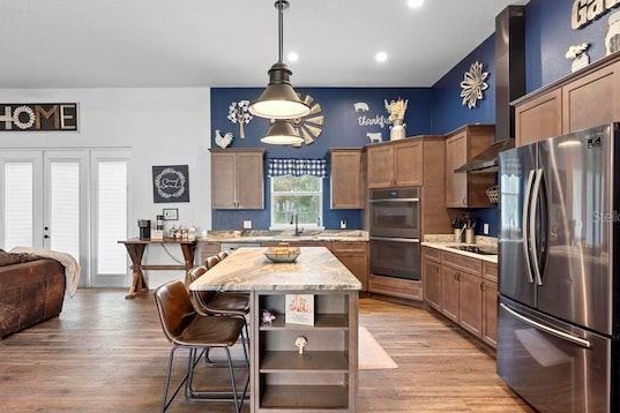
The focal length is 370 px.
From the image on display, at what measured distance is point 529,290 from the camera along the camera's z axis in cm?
234

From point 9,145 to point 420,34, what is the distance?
6285 millimetres

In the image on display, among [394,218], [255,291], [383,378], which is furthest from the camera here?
[394,218]

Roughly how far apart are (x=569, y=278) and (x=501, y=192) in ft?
2.79

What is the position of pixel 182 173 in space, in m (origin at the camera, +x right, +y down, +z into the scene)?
(-2.03, -0.52, 5.85)

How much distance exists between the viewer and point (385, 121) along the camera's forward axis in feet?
19.6

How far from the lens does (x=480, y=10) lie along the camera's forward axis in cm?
381

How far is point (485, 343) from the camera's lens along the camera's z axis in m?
3.33

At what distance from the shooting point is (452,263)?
13.0 ft

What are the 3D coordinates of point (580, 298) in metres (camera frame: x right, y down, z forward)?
(1.38, 0.47, 1.96)

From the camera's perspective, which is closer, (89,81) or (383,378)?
(383,378)

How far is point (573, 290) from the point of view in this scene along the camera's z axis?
2007mm

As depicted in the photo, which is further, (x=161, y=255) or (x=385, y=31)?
(x=161, y=255)

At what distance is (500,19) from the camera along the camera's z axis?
12.7 feet

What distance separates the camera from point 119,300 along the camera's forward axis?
5.04 metres

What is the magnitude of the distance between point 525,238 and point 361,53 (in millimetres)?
3209

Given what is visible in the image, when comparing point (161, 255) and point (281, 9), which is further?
point (161, 255)

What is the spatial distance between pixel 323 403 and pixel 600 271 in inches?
61.8

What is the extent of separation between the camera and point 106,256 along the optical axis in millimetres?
5801

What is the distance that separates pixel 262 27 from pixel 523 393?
3925 mm

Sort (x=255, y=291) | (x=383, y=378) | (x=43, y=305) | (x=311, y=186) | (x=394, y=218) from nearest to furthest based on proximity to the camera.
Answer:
(x=255, y=291) → (x=383, y=378) → (x=43, y=305) → (x=394, y=218) → (x=311, y=186)

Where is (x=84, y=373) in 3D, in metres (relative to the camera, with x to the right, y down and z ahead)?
(-1.75, 1.30, 2.77)

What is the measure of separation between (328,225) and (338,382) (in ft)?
12.5
